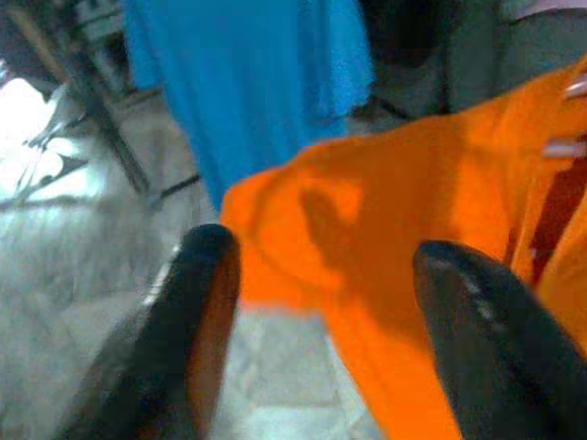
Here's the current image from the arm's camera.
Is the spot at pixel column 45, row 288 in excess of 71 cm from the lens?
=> Yes.
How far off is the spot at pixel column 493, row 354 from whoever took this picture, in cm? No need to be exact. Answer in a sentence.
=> The camera is separated from the spot at pixel column 493, row 354 by 6 cm.
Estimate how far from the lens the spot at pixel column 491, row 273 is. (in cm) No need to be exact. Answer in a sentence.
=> The distance from the camera to the spot at pixel column 491, row 273 is 7 cm.
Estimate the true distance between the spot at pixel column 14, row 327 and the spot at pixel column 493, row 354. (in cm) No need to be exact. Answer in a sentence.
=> The actual distance between the spot at pixel column 14, row 327 and the spot at pixel column 493, row 354 is close to 125 cm.
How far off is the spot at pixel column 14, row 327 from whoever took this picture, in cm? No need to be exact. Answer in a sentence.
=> From the viewpoint of this photo, the spot at pixel column 14, row 327 is 104 cm away.
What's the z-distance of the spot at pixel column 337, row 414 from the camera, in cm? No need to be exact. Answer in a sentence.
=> From the lens, the spot at pixel column 337, row 414 is about 76 cm away.
